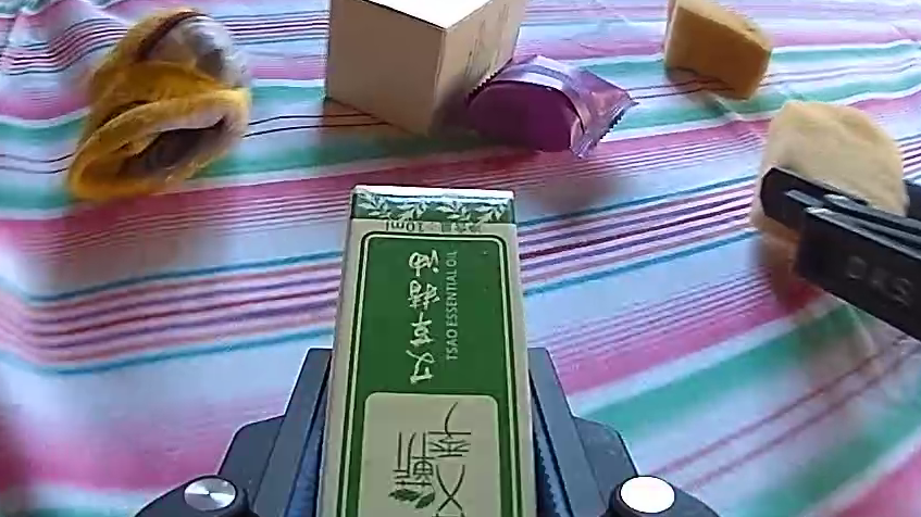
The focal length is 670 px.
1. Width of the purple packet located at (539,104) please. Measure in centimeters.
approximately 3.6cm
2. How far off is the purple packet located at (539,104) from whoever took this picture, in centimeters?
approximately 25.0cm
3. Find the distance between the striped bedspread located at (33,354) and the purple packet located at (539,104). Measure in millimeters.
approximately 194mm
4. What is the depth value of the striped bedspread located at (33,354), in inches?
approximately 6.3in
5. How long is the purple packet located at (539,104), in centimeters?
approximately 5.5cm
